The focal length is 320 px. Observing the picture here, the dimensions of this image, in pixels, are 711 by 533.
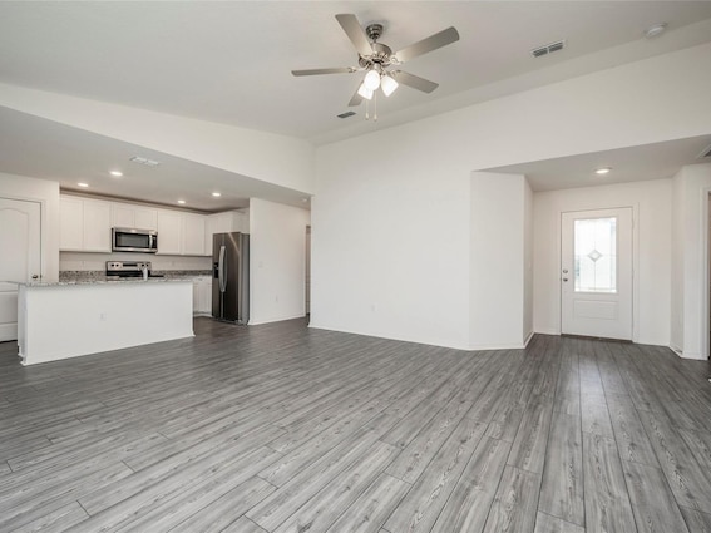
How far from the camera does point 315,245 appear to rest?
241 inches

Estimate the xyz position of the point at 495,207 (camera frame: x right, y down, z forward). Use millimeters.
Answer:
(2003, -842, 4512)

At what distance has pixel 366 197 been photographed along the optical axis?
548 cm

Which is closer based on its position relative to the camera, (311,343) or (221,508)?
(221,508)

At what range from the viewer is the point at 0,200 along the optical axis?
4.97 metres

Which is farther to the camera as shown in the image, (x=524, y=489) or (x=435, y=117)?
(x=435, y=117)

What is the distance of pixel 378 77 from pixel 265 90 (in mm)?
1699

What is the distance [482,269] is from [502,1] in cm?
297

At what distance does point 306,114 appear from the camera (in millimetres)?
4463

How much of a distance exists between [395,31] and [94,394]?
4253 mm

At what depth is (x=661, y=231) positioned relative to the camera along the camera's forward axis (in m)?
4.70

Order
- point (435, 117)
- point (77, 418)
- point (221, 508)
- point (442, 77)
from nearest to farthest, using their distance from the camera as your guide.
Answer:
point (221, 508)
point (77, 418)
point (442, 77)
point (435, 117)

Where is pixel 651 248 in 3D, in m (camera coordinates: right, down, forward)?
(4.48, -0.27, 4.77)

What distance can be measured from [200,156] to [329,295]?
3.06 meters

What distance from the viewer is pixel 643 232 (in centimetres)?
481

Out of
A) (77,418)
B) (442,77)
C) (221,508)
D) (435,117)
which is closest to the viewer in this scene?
(221,508)

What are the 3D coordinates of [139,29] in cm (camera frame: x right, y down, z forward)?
(-174, -191, 257)

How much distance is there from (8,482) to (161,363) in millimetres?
2145

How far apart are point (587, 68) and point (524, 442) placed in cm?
390

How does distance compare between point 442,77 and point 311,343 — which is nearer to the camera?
point 442,77

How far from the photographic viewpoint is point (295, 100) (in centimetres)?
403

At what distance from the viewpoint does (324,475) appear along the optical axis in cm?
179

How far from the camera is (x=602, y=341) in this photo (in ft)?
16.0
